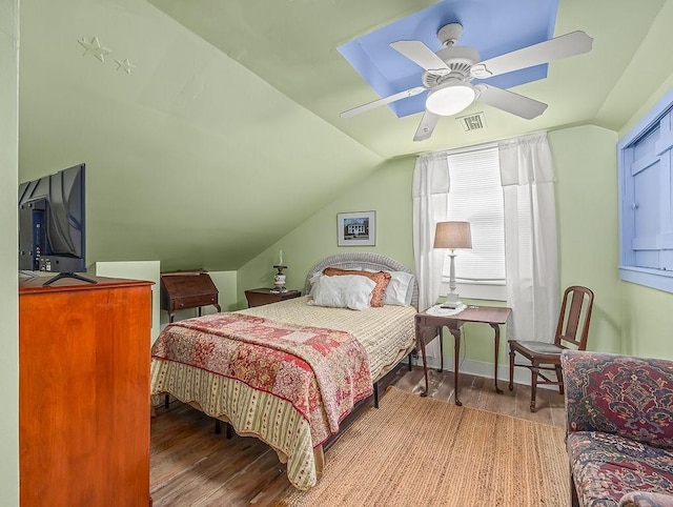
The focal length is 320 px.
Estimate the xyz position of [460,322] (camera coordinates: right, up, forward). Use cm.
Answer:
(102, -57, 269)

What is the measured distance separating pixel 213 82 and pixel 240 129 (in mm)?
476

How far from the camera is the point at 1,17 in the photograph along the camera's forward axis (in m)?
0.87

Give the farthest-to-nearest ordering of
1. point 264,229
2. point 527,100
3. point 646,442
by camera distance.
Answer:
point 264,229 > point 527,100 > point 646,442

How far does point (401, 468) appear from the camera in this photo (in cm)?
190

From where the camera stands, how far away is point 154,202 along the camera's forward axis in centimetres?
273

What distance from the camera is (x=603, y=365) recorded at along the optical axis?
145 centimetres

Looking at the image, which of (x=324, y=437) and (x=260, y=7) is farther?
(x=324, y=437)

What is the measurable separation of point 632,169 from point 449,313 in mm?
1813

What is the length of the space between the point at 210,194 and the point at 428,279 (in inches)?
92.4

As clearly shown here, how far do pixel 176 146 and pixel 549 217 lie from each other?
317 cm

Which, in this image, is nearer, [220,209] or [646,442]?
[646,442]

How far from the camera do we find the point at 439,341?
3.42m

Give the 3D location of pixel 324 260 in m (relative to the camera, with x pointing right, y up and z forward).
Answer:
(-0.16, -0.09, 4.27)

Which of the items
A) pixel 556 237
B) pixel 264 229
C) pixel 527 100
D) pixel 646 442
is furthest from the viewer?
pixel 264 229

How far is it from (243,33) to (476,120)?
6.47 feet

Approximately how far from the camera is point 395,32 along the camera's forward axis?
186 cm

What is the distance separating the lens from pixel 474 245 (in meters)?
3.39

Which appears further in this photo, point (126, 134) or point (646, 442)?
point (126, 134)

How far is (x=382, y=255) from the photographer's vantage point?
3.89m

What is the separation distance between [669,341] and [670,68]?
5.12 feet

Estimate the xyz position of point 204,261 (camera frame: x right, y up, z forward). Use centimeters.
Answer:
(-174, -10, 427)

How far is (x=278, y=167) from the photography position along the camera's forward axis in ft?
10.1
